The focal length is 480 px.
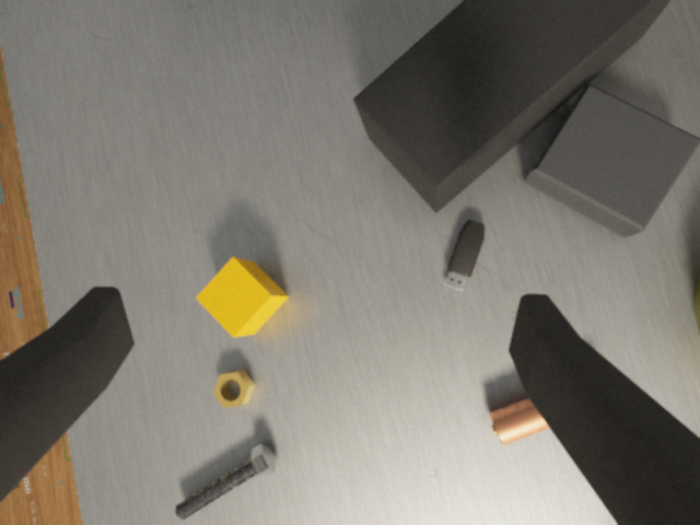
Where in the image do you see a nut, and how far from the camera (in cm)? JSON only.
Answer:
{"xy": [224, 393], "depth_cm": 23.6}

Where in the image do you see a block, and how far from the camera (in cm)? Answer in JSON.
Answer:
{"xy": [242, 298], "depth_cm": 21.6}

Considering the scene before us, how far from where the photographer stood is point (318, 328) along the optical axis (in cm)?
23.5

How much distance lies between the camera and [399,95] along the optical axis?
18.8cm

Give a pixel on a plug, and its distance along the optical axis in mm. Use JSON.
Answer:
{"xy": [465, 254], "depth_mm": 219}

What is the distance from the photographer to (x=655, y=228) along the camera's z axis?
213 mm

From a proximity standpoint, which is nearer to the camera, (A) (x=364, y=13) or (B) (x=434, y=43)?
(B) (x=434, y=43)

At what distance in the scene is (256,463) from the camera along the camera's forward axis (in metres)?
0.222

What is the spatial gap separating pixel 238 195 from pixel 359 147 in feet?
0.219

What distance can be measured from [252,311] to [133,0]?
193mm

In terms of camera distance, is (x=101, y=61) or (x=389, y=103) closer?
(x=389, y=103)

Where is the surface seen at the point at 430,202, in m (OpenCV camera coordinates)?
(0.037, -0.027, 0.220)

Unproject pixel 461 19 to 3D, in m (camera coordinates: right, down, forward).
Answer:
(0.043, -0.094, 0.187)

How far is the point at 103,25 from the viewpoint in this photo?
0.893ft

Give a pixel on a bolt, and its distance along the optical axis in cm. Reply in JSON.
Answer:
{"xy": [229, 481], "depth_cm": 22.6}

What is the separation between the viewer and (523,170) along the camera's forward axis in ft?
0.739

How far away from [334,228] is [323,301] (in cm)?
3.7

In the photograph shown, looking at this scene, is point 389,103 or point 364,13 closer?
point 389,103

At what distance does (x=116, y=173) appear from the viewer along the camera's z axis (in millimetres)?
262

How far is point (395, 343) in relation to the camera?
0.228 metres

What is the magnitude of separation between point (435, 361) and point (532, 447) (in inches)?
2.19
